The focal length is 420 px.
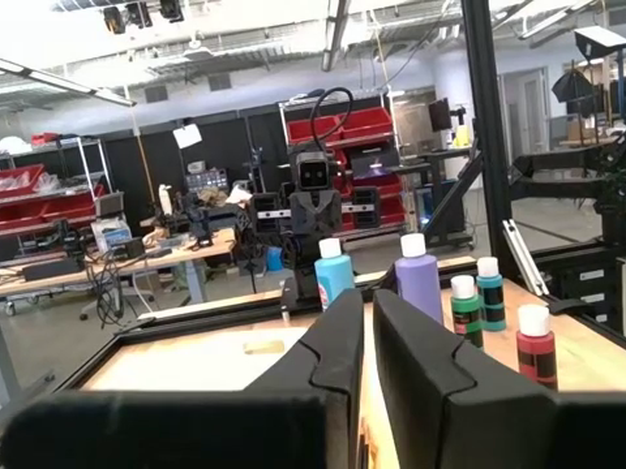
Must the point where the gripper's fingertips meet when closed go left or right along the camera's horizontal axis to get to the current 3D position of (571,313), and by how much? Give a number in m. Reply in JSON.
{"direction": "right", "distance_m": 0.354}

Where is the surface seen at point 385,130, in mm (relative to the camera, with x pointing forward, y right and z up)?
(4543, 785, 1119)

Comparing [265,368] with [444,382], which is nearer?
[444,382]

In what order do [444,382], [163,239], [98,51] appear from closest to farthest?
[444,382] < [163,239] < [98,51]

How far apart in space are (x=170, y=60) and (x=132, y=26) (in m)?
0.517

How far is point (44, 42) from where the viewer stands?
401.8 cm

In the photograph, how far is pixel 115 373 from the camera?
2.200 ft

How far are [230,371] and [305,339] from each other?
22.25 inches

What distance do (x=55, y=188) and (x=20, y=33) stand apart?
57.21 inches

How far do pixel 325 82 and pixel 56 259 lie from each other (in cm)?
359.7

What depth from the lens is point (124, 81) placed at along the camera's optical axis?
15.340ft

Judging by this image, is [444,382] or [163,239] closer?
[444,382]

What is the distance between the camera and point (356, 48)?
4.843m

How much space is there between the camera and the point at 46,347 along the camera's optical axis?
3458mm

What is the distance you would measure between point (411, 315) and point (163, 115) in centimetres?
521.4

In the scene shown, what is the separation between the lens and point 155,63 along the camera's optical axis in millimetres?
4608

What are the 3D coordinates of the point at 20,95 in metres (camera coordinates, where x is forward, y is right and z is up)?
(4.731, -3.209, 1.524)

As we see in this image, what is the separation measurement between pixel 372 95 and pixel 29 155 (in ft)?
12.428

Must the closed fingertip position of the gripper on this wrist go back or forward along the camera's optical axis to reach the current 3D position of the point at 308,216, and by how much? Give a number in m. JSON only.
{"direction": "forward", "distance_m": 0.467}

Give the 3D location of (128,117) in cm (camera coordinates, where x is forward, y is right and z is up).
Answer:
(481.7, -206.9, 131.1)

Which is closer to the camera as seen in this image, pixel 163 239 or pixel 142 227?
pixel 163 239

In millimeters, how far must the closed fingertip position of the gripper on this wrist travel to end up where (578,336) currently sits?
533

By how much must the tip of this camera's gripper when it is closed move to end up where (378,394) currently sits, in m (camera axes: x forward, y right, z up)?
(0.368, 0.061, -0.162)

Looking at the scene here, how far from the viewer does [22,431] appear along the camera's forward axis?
3.6cm

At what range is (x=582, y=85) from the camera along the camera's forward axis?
4.569 metres

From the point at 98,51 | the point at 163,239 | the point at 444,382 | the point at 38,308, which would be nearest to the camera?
the point at 444,382

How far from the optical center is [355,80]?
16.016 ft
